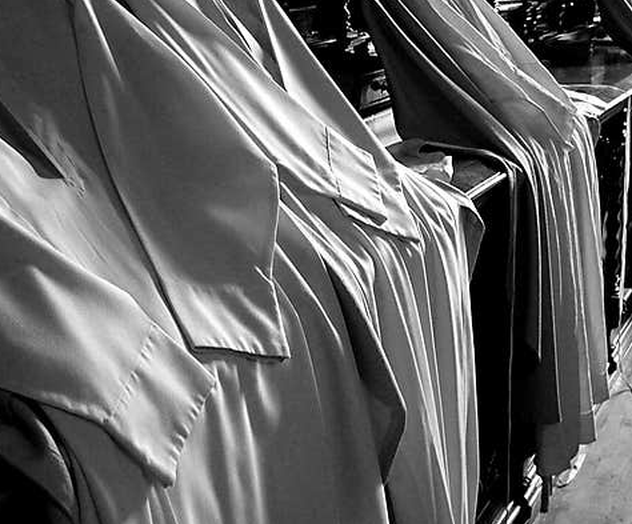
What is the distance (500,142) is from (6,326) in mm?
1749

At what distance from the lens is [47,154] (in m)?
1.52

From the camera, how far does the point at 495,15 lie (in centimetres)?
327

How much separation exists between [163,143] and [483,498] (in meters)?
1.31

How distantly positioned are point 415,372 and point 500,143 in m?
1.00

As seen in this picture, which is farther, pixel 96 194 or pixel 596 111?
pixel 596 111

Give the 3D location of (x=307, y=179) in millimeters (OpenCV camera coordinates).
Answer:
(-15, -134, 1917)

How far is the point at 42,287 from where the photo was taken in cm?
117

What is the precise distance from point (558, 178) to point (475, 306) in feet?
1.52

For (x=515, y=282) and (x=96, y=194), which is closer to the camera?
(x=96, y=194)

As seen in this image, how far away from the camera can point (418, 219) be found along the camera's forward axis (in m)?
2.03

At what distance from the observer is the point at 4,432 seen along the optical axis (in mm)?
1098

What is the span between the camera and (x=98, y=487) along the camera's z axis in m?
1.10

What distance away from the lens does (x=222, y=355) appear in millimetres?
1407

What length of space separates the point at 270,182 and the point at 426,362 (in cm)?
49

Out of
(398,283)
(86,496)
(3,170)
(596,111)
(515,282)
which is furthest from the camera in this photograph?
(596,111)

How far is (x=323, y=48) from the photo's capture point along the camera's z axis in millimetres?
3233

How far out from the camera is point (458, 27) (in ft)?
9.59

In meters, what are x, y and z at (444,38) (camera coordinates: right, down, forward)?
(0.31, -0.54, 2.87)

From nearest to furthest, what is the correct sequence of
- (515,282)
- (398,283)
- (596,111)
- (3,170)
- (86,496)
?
(86,496), (3,170), (398,283), (515,282), (596,111)

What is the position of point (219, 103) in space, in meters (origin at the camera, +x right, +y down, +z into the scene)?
(-0.13, -0.22, 1.63)

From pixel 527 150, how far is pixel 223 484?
1589 millimetres

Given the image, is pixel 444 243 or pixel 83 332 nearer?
pixel 83 332
